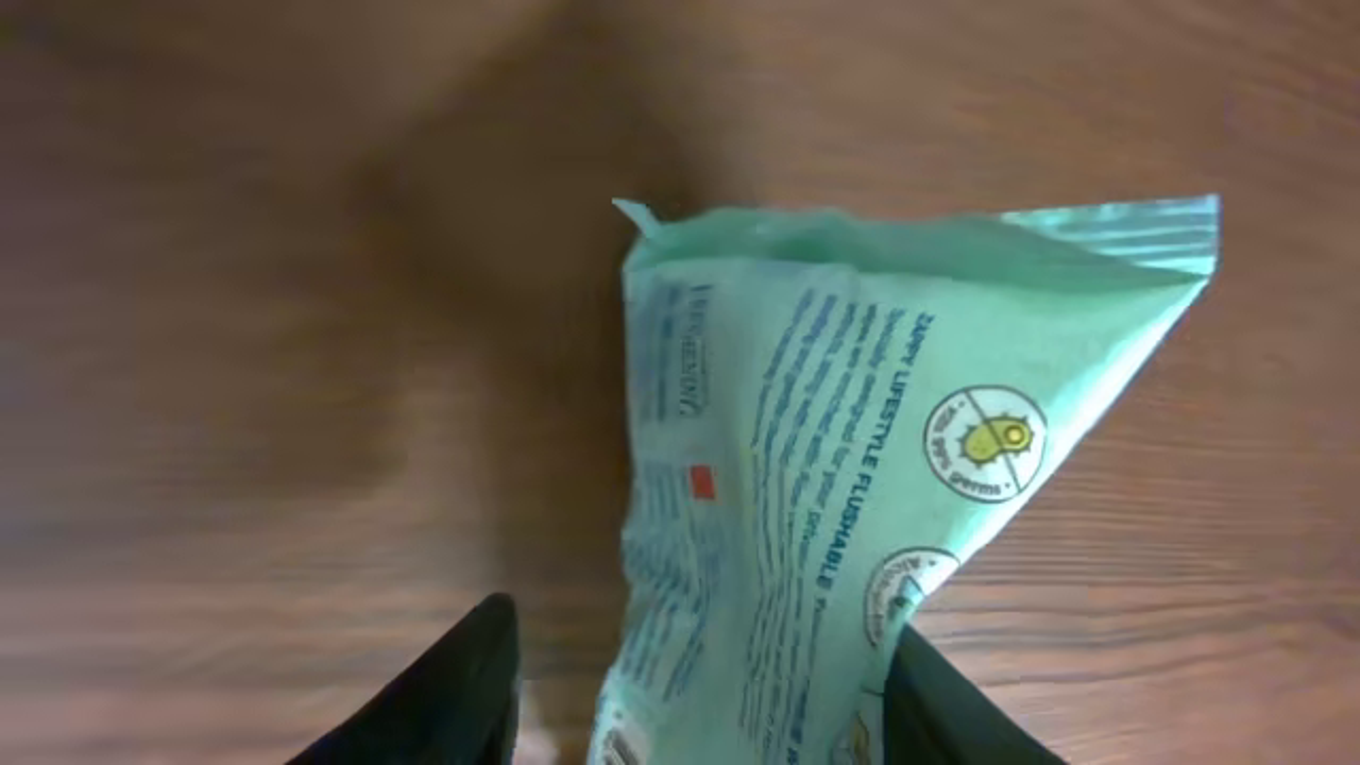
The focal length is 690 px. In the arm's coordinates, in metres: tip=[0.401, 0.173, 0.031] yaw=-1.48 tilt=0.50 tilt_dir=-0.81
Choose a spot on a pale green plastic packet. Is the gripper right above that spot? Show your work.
Pale green plastic packet: at (880, 364)
Where the gripper would land: (593, 541)
Offset right in the picture ≈ 0.013 m
Offset up in the picture ≈ 0.039 m
Picture right, in the arm's axes = (cos(yaw), sin(yaw)) = (cos(-1.48), sin(-1.48)) = (0.091, -0.996)
Picture up, in the arm's axes = (-sin(yaw), cos(yaw)) = (0.996, 0.091)
Move = offset right * picture right + offset up * picture up = 0.013 * (0.091, -0.996) + 0.039 * (0.996, 0.091) = (0.040, -0.009) m
Target = tip + move = (0.401, 0.173) + (0.040, -0.009) = (0.441, 0.164) m
Length of the move = sqrt(0.040^2 + (-0.009)^2) = 0.041 m
Lined up (within 0.02 m)? 0.041 >= 0.02, so no
